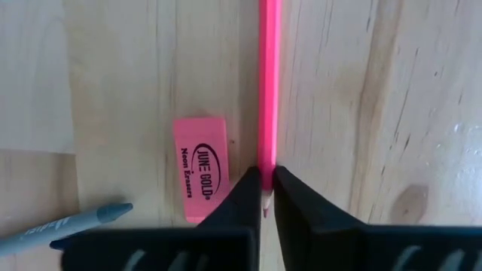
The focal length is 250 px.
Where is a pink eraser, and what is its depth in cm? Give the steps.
Location: (199, 132)
Edge pixels: (178, 171), (228, 166)
Size in pixels = sqrt((228 - 178)^2 + (171 - 166)^2) = 50 px
Actual size ≈ 1.7 cm
Distance = focal length * actual size / size in pixels = 250 * 1.7 / 50 = 8.5 cm
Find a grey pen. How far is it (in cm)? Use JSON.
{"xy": [71, 225], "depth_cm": 8.7}
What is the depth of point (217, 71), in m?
0.077
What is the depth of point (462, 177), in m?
0.091
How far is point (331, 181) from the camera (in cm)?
8.9
